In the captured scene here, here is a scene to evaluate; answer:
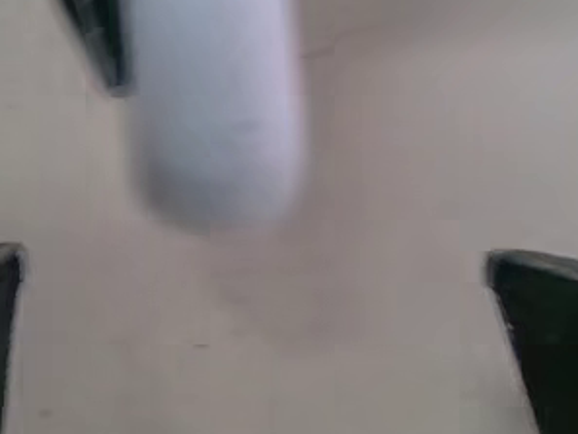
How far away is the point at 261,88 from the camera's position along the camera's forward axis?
10.0 cm

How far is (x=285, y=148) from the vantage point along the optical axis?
10.3 centimetres

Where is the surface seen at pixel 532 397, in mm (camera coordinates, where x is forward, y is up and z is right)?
(100, -23, 31)

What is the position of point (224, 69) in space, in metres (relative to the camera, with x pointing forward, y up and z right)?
(0.098, 0.019, -0.008)

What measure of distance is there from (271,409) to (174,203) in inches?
2.55

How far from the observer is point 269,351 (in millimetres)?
154

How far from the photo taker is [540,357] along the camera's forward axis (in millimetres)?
94

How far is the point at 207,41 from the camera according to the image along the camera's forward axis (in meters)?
0.097

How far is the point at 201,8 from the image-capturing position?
9.7cm

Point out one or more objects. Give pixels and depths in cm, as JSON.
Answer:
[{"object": "case", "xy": [211, 43], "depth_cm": 9.7}]

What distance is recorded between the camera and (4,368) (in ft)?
0.312

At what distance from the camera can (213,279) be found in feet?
0.509
